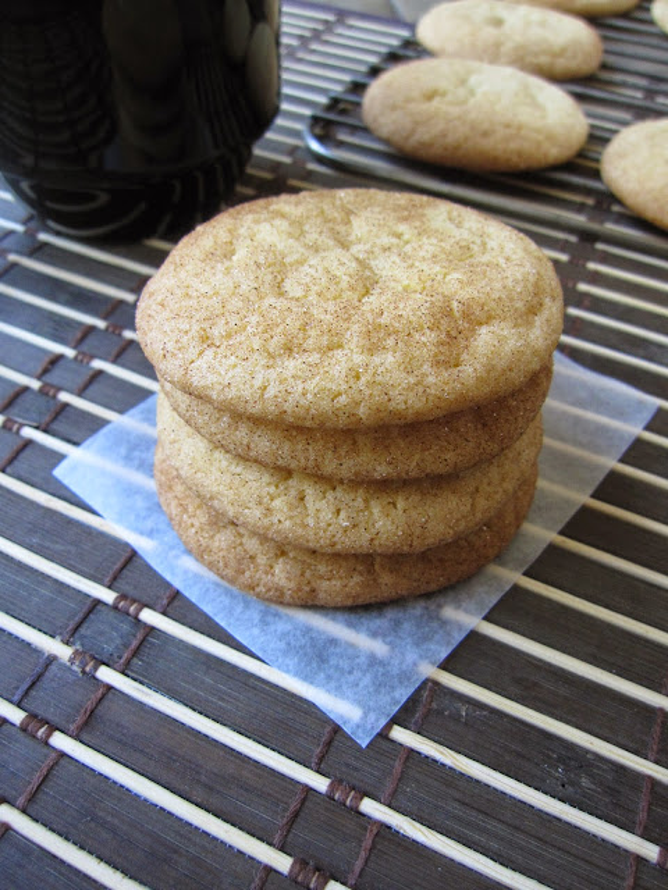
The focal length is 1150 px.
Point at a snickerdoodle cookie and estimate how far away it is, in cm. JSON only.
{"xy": [350, 309], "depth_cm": 19.6}
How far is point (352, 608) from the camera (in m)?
0.21
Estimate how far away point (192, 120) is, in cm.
26.1
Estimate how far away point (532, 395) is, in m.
0.21
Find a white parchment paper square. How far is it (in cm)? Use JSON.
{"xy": [368, 634], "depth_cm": 21.1}
